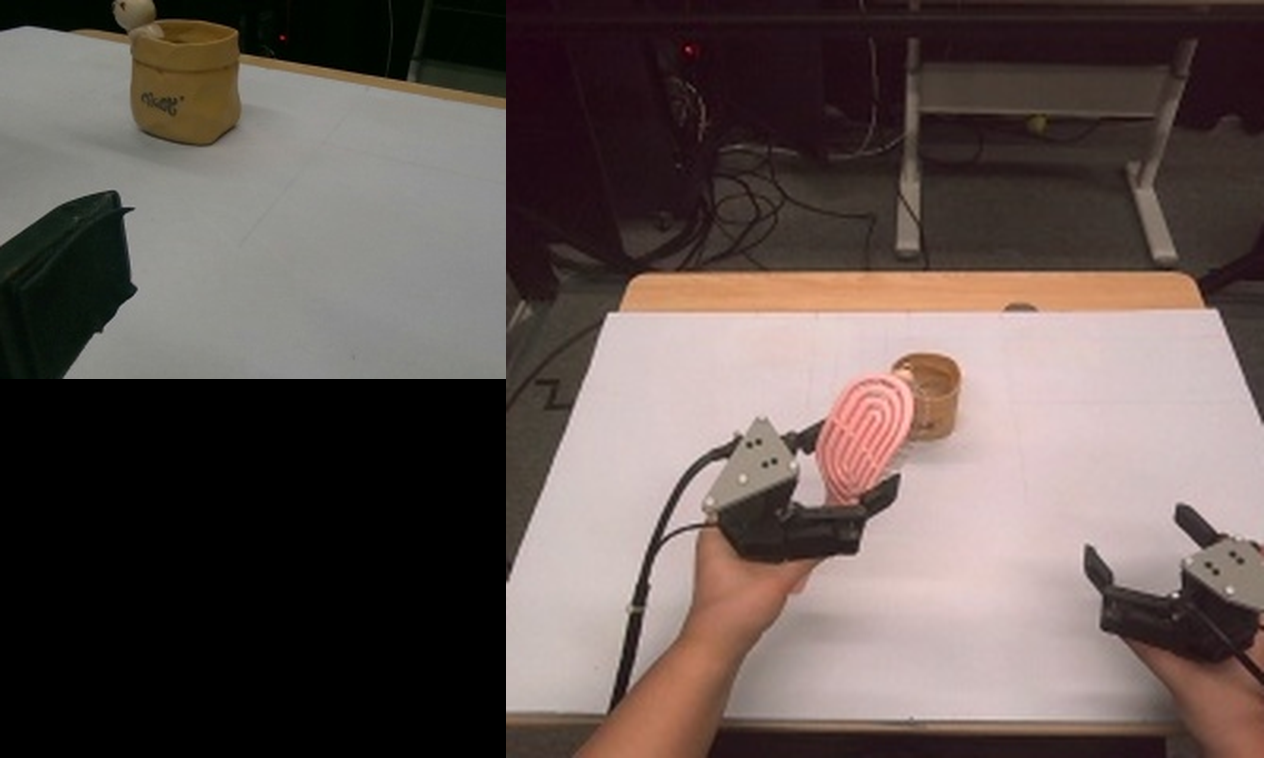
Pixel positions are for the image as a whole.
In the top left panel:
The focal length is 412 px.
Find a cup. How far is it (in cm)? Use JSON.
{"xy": [182, 82], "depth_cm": 28.3}
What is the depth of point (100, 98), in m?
0.382
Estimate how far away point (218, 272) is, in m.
0.204
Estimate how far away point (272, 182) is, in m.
0.274
